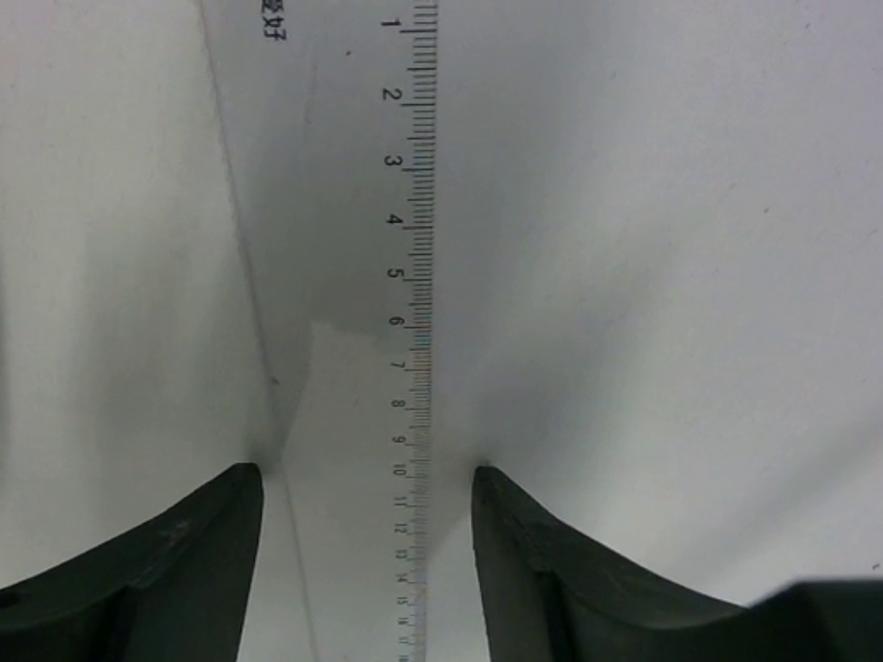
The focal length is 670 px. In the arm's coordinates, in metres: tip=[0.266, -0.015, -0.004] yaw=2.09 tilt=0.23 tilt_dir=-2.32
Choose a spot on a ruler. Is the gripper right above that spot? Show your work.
Ruler: at (325, 72)
Where the gripper would land: (365, 467)
Gap right in the picture ≈ -0.003 m
Gap up in the picture ≈ 0.083 m
Picture right, in the arm's axes = (cos(yaw), sin(yaw)) = (cos(2.09), sin(2.09)) = (-0.496, 0.868)
Picture up, in the arm's axes = (-sin(yaw), cos(yaw)) = (-0.868, -0.496)
Move = gap right * picture right + gap up * picture up = -0.003 * (-0.496, 0.868) + 0.083 * (-0.868, -0.496) = (-0.071, -0.044) m
Goal = tip + move = (0.266, -0.015) + (-0.071, -0.044) = (0.195, -0.059) m
Length of the move = sqrt((-0.071)^2 + (-0.044)^2) = 0.084 m
Lined up (within 0.02 m)? 0.084 >= 0.02, so no
